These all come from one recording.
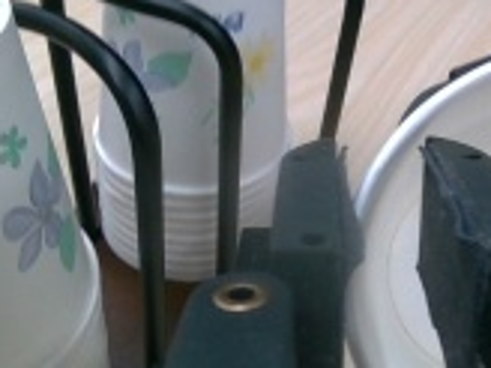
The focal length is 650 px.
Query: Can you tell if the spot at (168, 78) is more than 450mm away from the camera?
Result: No.
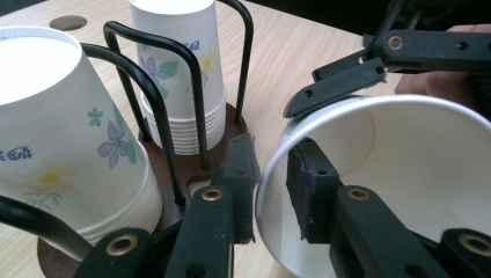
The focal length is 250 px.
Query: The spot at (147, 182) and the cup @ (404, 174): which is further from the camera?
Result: The spot at (147, 182).
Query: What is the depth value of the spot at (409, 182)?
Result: Approximately 117mm.
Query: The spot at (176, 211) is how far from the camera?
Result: Approximately 198mm.
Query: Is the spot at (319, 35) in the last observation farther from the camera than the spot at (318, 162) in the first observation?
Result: Yes.
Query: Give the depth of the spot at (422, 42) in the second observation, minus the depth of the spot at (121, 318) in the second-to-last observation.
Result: -143mm.
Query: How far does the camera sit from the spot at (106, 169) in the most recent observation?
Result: Approximately 120mm.
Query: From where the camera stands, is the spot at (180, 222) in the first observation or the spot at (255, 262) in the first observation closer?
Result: The spot at (255, 262) in the first observation.
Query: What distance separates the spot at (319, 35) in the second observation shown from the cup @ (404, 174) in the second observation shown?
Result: Approximately 371mm.
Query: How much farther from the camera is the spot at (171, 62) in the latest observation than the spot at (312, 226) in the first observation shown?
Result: 84mm.
